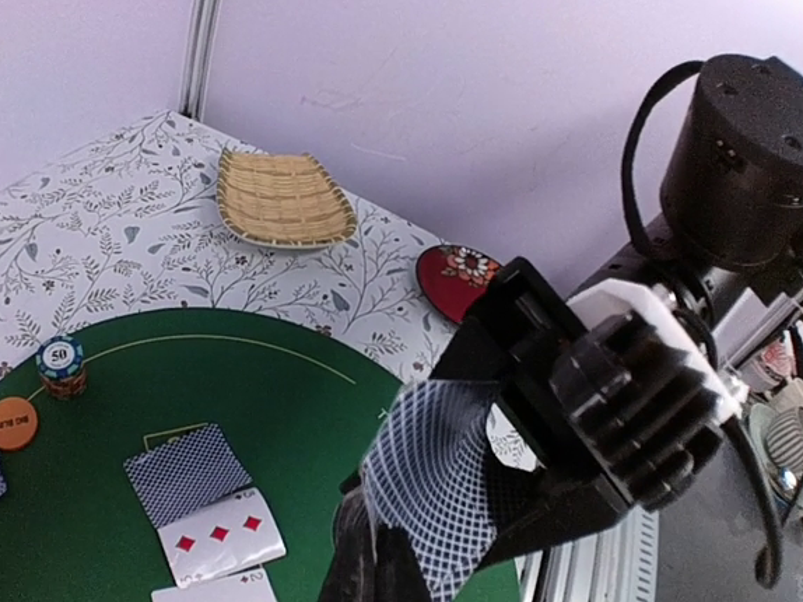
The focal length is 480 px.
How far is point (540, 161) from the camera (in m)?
0.615
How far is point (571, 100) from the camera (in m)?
0.549
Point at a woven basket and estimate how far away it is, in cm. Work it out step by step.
Position in the image: (281, 202)
Endpoints: (219, 197), (349, 204)
Size in the image = sqrt((349 - 219)**2 + (204 - 197)**2) = 130 px
Real size ~ 16.3 cm
Distance = focal length * real size / size in the image = 480 * 16.3 / 130 = 60.2 cm
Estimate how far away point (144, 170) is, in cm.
57.3
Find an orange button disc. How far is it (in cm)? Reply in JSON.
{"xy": [10, 422], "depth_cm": 29.8}
